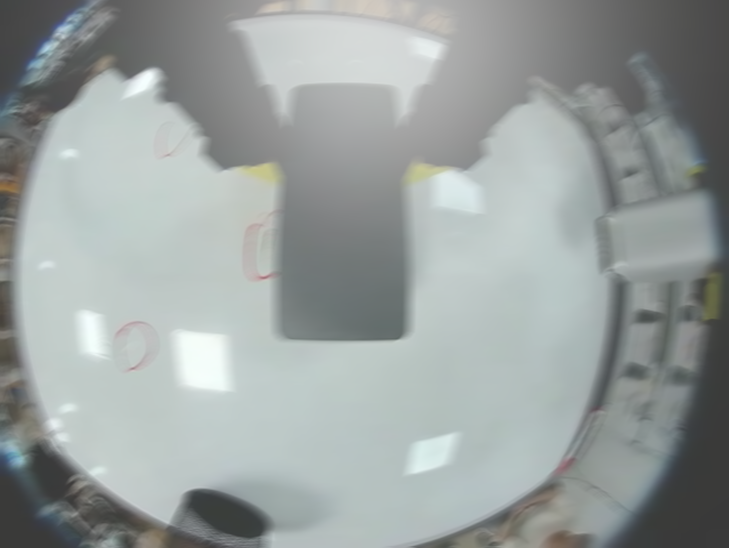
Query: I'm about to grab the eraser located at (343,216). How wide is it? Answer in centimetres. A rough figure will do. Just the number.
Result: 5
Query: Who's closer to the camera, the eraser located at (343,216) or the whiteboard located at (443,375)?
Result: eraser
